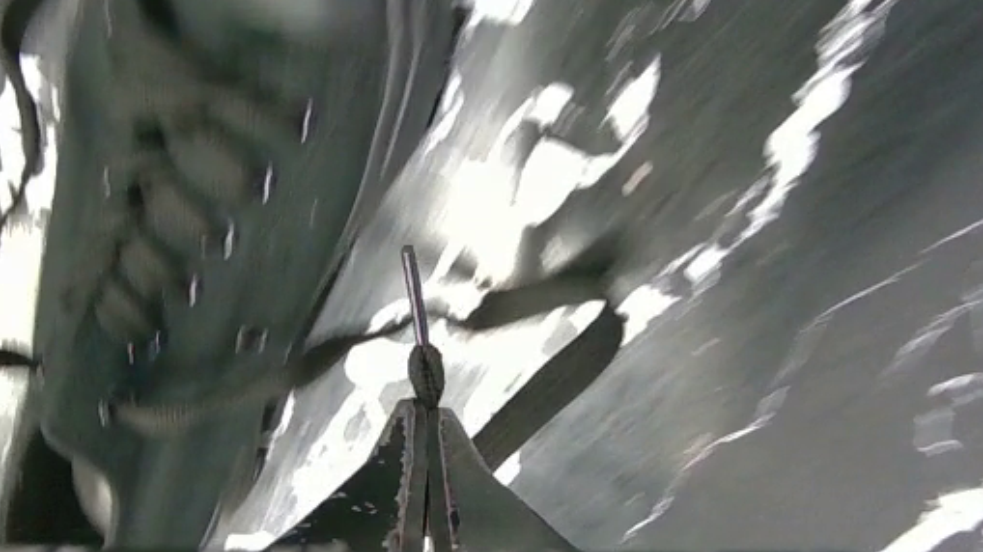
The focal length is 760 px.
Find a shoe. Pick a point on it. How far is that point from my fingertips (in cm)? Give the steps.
Where the fingertips would meet: pixel (427, 421), depth ~ 14.9 cm
Shoe: pixel (263, 39), depth ~ 15.0 cm
Ahead = object depth - fingertip depth = 15.0 - 14.9 = 0.1 cm
Right of the fingertips ~ -3.3 cm
Down from the fingertips ~ -7.6 cm
Distance = sqrt(ahead**2 + right**2 + down**2) = sqrt(0.1**2 + (-3.3)**2 + (-7.6)**2) = 8.3 cm
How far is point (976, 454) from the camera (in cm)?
19.5
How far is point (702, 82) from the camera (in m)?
0.174
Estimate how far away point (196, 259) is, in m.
0.170
